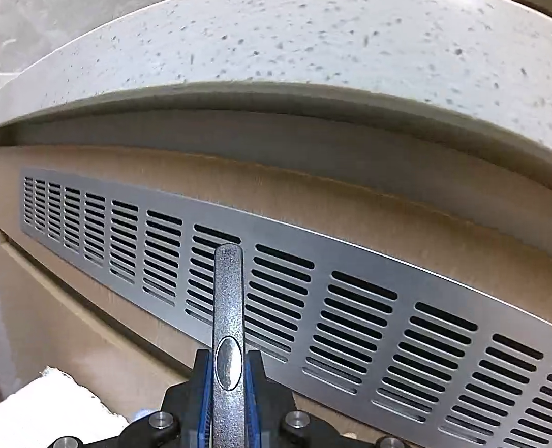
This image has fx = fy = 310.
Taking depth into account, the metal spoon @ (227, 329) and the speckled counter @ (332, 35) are 4.4 inches apart.
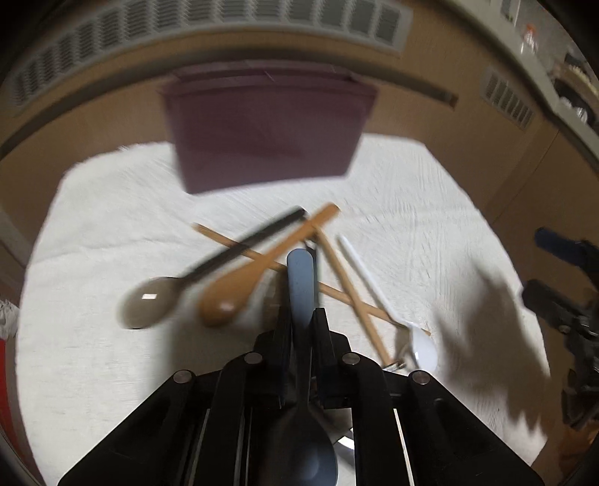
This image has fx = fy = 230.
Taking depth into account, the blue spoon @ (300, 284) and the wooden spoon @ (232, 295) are 1.8 inches apart.
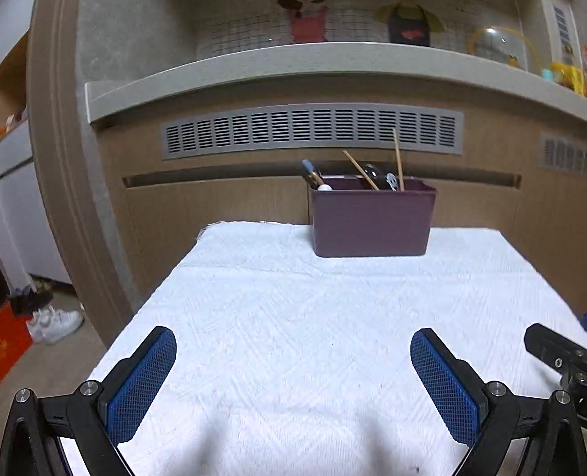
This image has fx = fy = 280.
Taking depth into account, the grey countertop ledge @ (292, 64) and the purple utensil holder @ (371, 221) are 11.2 inches apart.
